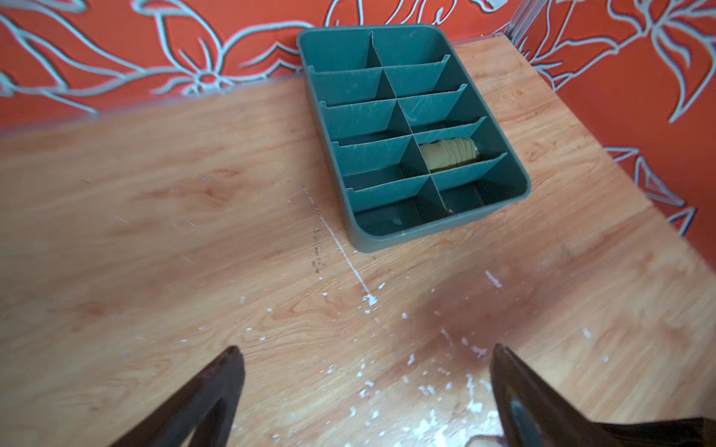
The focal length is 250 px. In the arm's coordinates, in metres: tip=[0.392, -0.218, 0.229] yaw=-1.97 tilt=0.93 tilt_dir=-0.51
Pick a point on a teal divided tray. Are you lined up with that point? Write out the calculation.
Teal divided tray: at (393, 95)
Going straight down, the gripper lands at: (331, 352)
Offset right in the image ≈ 0.068 m
Offset up in the image ≈ 0.304 m
Image right, in the arm's axes = (cos(yaw), sin(yaw)) = (cos(-1.97), sin(-1.97)) = (-0.389, -0.921)
Image up, in the arm's axes = (-sin(yaw), cos(yaw)) = (0.921, -0.389)
Move = offset right × image right + offset up × image up = 0.068 × (-0.389, -0.921) + 0.304 × (0.921, -0.389) = (0.254, -0.181) m
Target = tip + move = (0.392, -0.218) + (0.254, -0.181) = (0.646, -0.399) m
Distance to move = √(0.254² + (-0.181)²) = 0.312 m
Lined up (within 0.02 m)? 0.312 ≥ 0.02, so no
